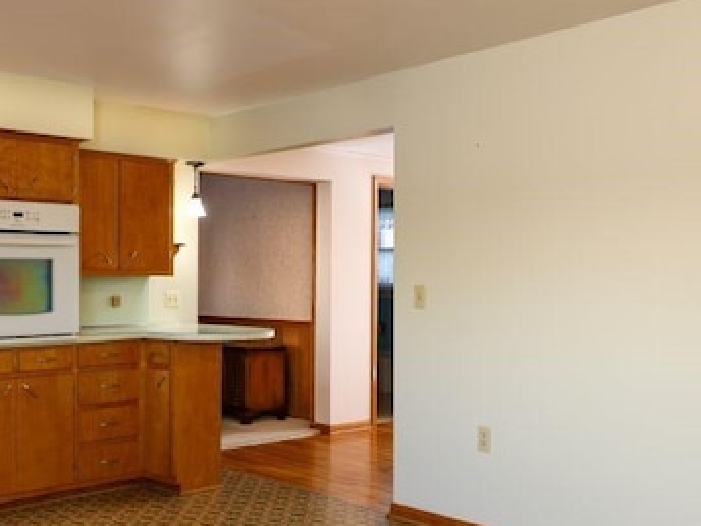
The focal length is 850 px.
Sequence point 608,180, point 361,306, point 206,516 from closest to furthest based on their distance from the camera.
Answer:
point 608,180, point 206,516, point 361,306

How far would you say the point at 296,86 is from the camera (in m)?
4.94

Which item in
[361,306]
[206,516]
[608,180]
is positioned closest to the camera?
[608,180]

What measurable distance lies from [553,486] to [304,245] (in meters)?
3.74

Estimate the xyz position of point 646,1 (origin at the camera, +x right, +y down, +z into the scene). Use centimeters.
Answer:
(119, -105, 353)

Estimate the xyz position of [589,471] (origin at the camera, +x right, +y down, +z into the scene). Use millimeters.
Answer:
(1048, 921, 3763)

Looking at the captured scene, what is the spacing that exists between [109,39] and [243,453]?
3246mm

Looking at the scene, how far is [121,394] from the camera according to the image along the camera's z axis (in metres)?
4.96

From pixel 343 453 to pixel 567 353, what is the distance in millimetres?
2680

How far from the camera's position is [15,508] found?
4485mm

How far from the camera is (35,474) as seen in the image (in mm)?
4534

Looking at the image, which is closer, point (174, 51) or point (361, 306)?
point (174, 51)

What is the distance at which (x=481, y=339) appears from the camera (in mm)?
4191

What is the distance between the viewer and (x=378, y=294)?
740 cm

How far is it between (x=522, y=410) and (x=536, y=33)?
1.74 m

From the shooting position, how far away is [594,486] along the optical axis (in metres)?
3.74

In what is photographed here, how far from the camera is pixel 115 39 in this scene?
3.94 meters

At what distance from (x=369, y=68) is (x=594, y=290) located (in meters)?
1.68

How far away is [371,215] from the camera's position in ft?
23.8

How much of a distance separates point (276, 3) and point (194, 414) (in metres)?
2.52

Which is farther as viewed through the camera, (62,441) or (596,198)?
(62,441)

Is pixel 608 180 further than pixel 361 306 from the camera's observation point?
No

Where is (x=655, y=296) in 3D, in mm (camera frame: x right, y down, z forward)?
(1252, 142, 3581)
